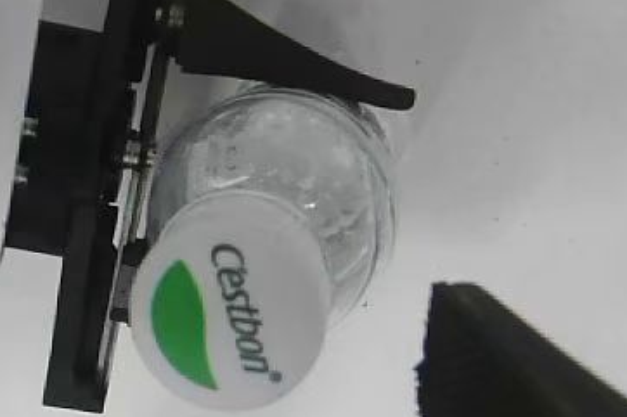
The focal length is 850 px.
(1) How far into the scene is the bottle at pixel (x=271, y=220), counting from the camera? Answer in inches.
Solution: approximately 5.2 inches
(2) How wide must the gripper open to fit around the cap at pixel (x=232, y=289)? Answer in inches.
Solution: approximately 1.2 inches
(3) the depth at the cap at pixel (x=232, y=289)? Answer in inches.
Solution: approximately 5.0 inches
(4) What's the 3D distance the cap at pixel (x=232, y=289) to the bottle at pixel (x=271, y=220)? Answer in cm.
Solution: approximately 1.2 centimetres
